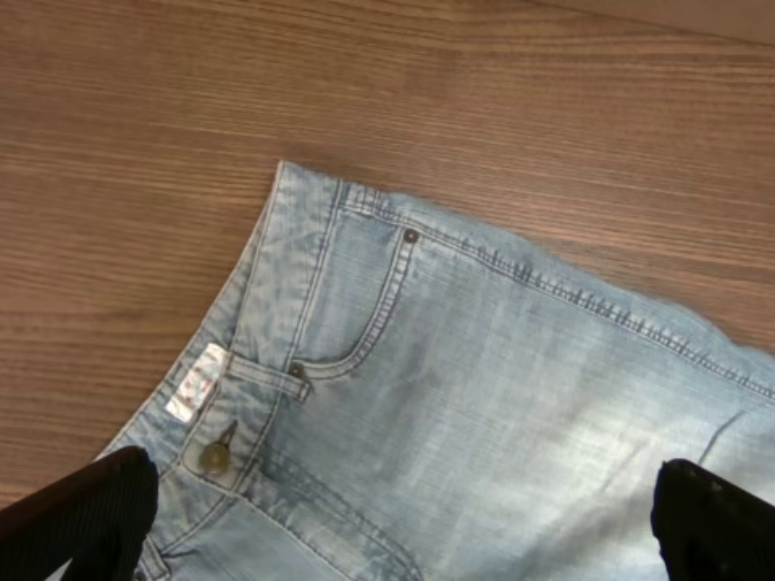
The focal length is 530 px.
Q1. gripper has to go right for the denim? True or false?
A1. true

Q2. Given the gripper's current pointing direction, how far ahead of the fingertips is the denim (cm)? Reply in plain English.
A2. Only counting the approach direction, the denim is forward of the fingertip plane by 21 cm.

